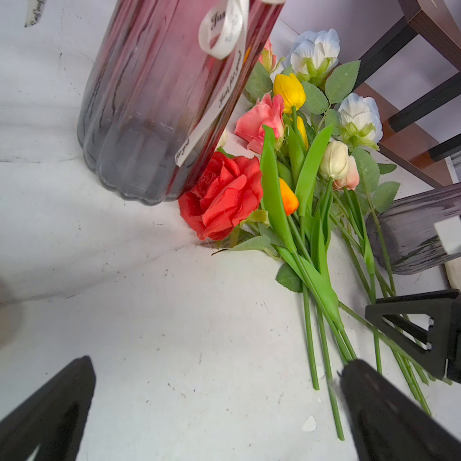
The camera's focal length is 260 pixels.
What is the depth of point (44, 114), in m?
0.208
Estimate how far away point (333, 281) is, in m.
0.319
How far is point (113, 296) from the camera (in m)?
0.190
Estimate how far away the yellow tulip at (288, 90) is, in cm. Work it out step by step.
Actual span ≈ 4.4 cm
Edges: (280, 74), (298, 108)
Span in the image = √((298 - 280)² + (108 - 74)²) = 38 px
Depth = focal length × actual span / span in the image = 260 × 4.4 / 38 = 30.1 cm
